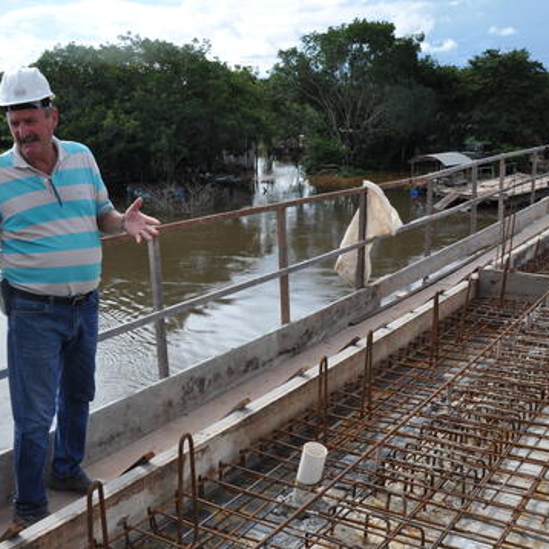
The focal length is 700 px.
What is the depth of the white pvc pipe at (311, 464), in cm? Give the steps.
Opposite edges: (316, 441), (307, 486)
Real span ≈ 18.1 cm
Span in pixels = √((316 − 307)² + (486 − 441)²) = 46 px
Distance = focal length × real span / span in pixels = 700 × 18.1 / 46 = 275.4 cm
